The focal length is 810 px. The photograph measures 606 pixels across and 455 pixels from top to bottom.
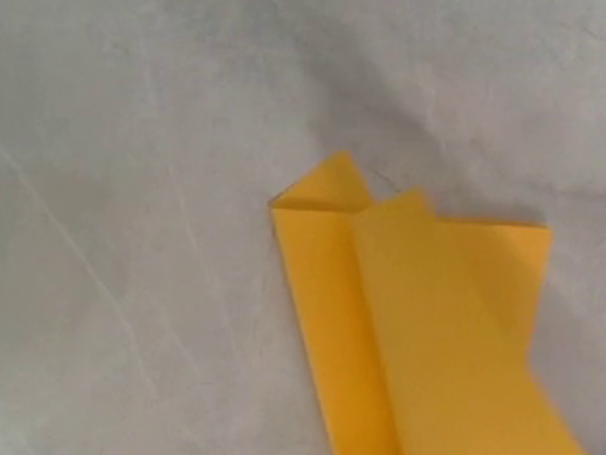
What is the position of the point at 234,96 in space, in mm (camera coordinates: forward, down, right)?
(153, -24, -12)

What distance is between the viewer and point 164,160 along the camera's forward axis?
5.86 inches

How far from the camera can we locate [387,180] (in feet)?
0.564

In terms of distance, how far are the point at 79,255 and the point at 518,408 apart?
0.311 feet

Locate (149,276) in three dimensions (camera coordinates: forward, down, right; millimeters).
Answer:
(151, 9, -28)

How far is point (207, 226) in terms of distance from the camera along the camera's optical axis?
0.508 feet

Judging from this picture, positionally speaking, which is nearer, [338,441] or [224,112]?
[224,112]

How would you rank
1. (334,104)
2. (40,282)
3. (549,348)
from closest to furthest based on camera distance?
(40,282)
(334,104)
(549,348)

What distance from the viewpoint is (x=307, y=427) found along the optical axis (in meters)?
0.174

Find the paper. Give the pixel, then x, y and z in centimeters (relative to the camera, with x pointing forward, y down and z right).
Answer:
(441, 410), at (16.7, 3.8, 2.9)

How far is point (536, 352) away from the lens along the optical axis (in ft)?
0.667

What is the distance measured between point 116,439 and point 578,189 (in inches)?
4.88

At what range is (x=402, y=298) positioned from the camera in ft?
0.557

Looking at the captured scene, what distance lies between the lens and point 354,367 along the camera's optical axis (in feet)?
0.576

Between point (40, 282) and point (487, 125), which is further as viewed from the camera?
point (487, 125)

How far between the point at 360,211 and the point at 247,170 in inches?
1.07

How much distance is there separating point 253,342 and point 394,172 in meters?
0.046

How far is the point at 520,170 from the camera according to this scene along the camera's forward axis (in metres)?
0.189
